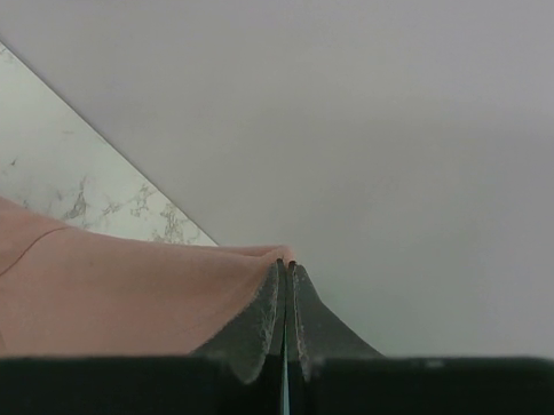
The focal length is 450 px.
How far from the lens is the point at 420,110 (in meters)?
0.357

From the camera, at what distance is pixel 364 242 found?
0.484m

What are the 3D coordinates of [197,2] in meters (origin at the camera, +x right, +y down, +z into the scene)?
(-0.063, -0.163, 0.358)

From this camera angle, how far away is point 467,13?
0.298 meters

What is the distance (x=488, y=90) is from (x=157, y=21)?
0.273 meters

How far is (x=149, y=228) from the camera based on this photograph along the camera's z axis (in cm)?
51.0

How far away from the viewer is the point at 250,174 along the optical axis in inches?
18.50

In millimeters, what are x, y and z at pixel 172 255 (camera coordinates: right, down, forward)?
(-51, 23, 220)

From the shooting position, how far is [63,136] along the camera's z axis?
468 millimetres

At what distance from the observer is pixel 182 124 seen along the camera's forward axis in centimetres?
45.2

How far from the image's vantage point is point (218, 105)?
42.2 cm

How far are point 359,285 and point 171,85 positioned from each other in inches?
12.24

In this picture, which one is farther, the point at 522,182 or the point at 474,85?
the point at 522,182

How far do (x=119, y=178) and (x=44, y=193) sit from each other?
0.274 feet

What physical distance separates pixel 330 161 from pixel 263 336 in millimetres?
348

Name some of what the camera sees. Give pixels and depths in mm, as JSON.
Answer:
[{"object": "pale back wall", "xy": [443, 109], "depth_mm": 350}]

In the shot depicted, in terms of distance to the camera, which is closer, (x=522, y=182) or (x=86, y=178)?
(x=522, y=182)

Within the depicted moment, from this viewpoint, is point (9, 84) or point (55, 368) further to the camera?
point (9, 84)
